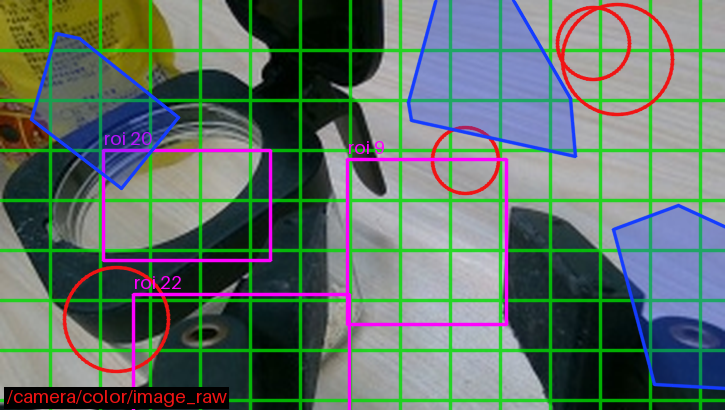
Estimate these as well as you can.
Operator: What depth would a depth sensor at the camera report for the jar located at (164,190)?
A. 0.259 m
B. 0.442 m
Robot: A
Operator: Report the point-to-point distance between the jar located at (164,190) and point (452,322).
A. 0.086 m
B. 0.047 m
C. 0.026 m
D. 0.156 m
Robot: D
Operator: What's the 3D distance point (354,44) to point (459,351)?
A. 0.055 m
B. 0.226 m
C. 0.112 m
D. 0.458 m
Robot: C
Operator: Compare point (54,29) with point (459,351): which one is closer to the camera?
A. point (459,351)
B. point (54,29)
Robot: A
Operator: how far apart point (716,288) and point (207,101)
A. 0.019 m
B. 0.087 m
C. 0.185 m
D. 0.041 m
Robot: C
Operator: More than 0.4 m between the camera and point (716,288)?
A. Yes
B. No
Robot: B
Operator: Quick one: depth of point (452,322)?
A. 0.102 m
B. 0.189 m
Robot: B
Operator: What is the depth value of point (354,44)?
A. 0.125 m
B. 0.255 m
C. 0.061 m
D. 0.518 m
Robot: A
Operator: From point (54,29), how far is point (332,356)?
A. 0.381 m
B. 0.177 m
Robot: B
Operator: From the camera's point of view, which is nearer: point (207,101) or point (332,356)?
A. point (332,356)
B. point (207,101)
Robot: B
